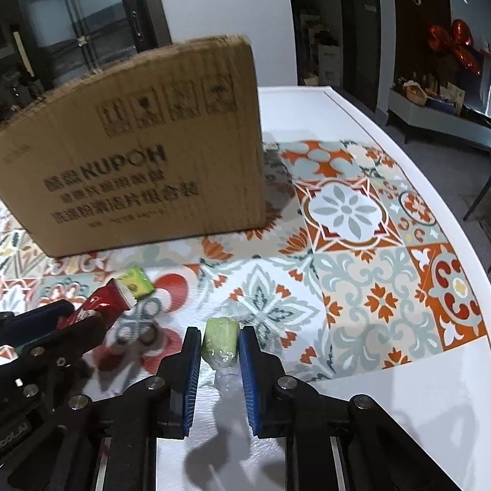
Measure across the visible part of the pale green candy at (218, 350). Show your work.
True span ≈ 2.7 cm
Edge pixels: (217, 369), (222, 317)
Span in the image = sqrt((222 - 217)^2 + (369 - 317)^2) = 52 px
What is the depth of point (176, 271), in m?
0.209
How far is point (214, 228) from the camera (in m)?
0.216
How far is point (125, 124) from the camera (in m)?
0.132
